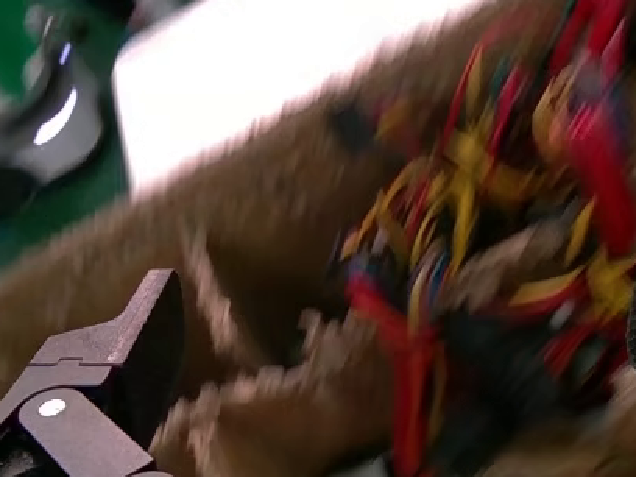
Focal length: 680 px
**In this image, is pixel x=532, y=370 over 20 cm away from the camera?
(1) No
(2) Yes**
(2) Yes

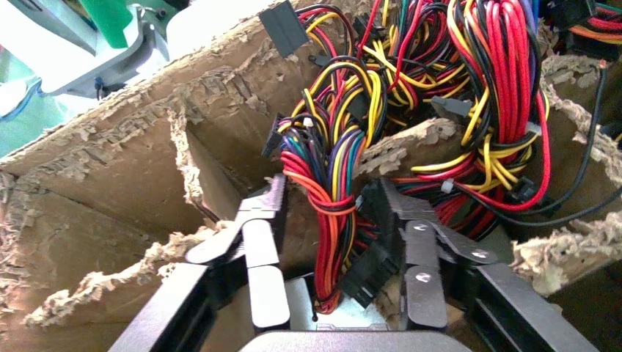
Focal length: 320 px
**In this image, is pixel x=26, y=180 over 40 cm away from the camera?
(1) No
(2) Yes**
(1) No

